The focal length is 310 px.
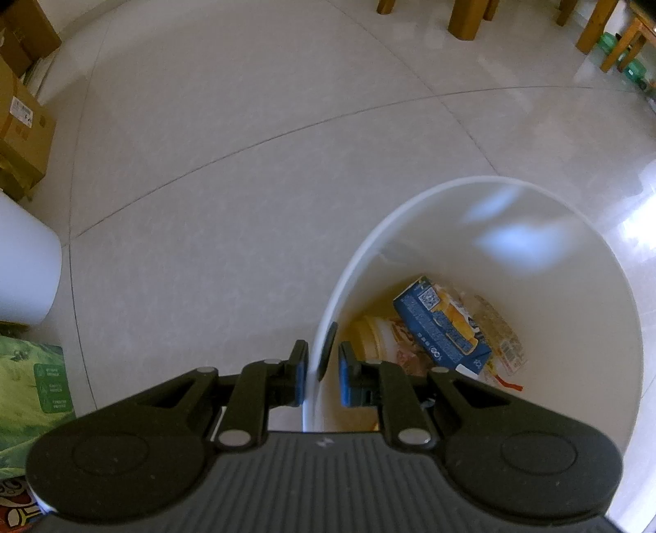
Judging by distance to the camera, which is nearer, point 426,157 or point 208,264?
point 208,264

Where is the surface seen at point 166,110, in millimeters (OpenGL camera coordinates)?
(-328, 349, -497)

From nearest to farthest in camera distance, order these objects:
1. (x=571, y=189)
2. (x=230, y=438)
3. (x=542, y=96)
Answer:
(x=230, y=438), (x=571, y=189), (x=542, y=96)

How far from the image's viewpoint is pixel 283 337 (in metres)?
0.378

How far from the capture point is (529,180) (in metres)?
0.462

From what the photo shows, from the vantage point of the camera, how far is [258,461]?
0.054 meters

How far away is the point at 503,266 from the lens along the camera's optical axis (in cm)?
22.3

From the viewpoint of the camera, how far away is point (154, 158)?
0.459 m

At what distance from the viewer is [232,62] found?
537 mm

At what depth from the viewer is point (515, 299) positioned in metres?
0.235

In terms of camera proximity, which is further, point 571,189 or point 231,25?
point 231,25

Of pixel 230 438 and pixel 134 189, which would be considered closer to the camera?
pixel 230 438

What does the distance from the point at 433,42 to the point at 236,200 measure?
65.6 cm

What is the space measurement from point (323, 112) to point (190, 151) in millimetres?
242

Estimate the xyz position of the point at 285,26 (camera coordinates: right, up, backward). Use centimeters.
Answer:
(-10.5, 65.5, -58.6)

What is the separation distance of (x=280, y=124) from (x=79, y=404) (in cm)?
57.8

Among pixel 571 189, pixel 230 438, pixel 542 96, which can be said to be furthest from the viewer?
pixel 542 96

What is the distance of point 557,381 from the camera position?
0.196 m

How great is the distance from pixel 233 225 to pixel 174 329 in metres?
0.167

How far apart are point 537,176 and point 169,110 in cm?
74.1

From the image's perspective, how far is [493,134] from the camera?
0.489 metres

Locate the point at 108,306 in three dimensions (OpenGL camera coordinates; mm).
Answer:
(-334, -39, -385)

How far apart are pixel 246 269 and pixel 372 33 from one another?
0.669 metres
